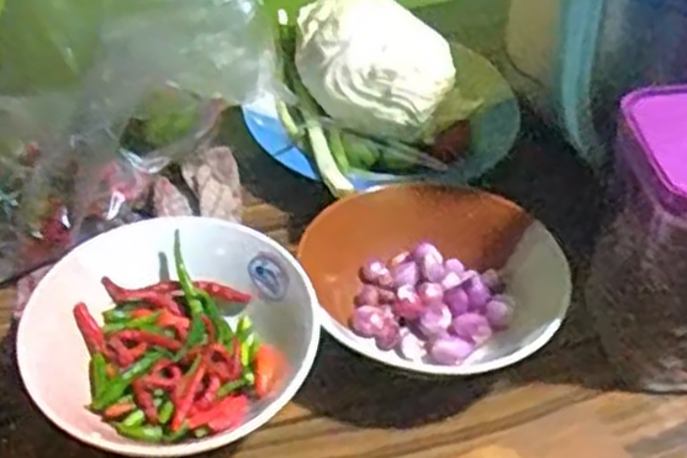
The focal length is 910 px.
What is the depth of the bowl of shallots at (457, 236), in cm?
55.8
